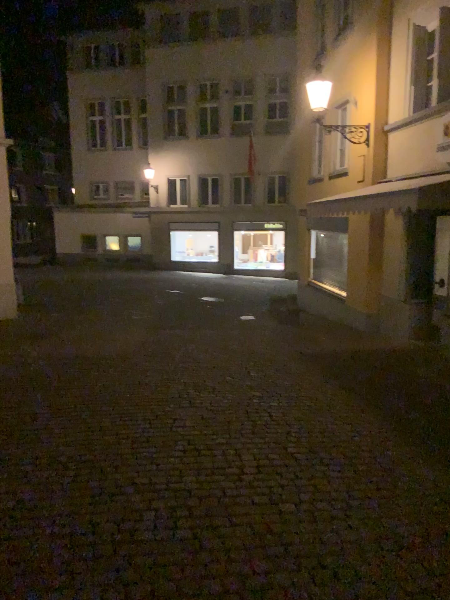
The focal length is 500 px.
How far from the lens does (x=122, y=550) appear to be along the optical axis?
247 cm

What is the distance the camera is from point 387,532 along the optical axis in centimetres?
273

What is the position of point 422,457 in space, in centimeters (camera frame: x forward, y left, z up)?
(379, -151, -125)

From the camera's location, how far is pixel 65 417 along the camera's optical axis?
4.37 metres

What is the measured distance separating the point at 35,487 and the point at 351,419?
9.11 ft

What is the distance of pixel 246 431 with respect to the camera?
13.7 ft

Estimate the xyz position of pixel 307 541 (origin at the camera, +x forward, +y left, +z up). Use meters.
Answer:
(2.61, -0.43, -1.30)

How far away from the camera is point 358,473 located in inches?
135

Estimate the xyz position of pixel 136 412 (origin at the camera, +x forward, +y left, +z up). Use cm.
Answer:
(453, 80, -108)

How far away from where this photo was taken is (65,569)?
2334mm

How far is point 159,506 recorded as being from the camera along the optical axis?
2.89m

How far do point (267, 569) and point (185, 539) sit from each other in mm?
458

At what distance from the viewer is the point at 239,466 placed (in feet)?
11.4

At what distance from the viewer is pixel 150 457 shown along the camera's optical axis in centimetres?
359
